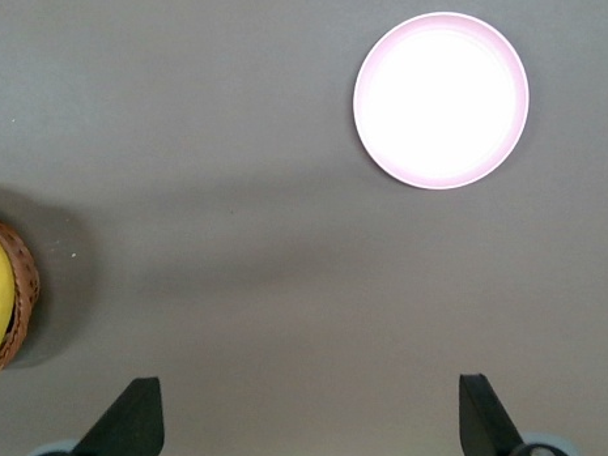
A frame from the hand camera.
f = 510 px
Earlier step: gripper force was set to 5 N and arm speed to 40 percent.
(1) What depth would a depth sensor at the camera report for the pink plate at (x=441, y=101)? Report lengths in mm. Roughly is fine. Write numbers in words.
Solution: five hundred seventy millimetres
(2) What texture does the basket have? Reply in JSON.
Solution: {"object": "basket", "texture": "woven"}
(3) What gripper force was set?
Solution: The gripper force was set to 5 N.
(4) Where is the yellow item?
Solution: The yellow item is in the brown basket at the left edge.
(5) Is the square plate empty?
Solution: The plate is actually round, not square, and it looks empty.
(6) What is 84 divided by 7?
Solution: It's 12.
